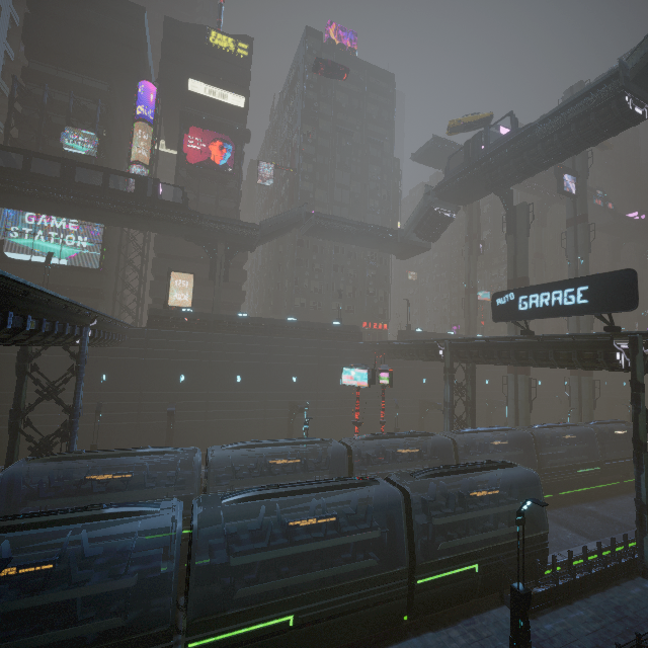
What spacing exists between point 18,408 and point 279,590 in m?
16.3

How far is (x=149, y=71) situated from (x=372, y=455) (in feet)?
211

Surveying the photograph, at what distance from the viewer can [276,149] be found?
62.0 m

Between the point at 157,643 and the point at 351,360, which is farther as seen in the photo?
the point at 351,360

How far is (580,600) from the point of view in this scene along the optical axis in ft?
46.8

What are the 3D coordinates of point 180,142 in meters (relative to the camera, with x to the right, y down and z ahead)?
(-18.75, -23.79, 42.41)

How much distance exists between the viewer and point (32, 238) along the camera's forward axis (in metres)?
36.7

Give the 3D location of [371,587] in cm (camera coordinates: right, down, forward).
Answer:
(174, 976, 1198)

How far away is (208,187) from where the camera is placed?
4575cm

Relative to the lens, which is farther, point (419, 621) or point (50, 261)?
point (50, 261)

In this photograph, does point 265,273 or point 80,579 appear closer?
point 80,579

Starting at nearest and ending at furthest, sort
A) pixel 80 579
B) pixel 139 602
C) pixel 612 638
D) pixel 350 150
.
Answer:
pixel 80 579
pixel 139 602
pixel 612 638
pixel 350 150

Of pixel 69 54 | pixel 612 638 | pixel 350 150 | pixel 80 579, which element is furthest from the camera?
pixel 350 150

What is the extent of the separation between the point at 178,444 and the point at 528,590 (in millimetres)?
29798

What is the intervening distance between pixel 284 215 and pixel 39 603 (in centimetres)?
3649

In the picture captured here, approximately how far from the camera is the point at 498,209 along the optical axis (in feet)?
237

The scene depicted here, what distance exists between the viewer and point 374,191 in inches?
2140

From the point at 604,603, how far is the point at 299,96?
63.7 metres

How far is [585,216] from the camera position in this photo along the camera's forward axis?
125 feet

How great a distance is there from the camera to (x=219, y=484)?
17031 millimetres

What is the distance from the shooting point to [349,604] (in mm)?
11578

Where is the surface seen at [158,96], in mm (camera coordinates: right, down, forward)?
(-22226, -30518, 43500)

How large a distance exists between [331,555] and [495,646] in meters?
6.57
